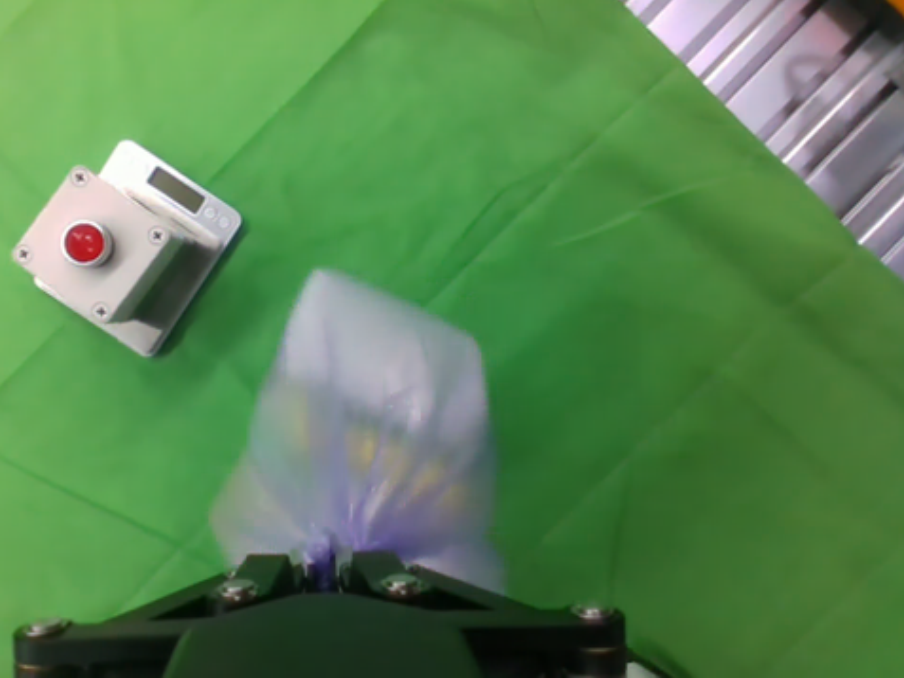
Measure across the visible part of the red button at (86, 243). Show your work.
Physical size: about 2.9 cm
Opposite edges: (63, 243), (110, 243)
Apparent size = 110 - 63 = 47 px
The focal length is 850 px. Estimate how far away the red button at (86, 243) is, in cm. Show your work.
Distance = focal length * physical size / apparent size = 850 * 2.9 / 47 = 52.4 cm
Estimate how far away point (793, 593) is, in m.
0.622
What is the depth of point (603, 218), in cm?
62.0
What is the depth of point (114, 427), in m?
0.641
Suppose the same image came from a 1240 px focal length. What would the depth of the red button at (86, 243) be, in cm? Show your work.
Distance = focal length * physical size / apparent size = 1240 * 2.9 / 47 = 76.5 cm
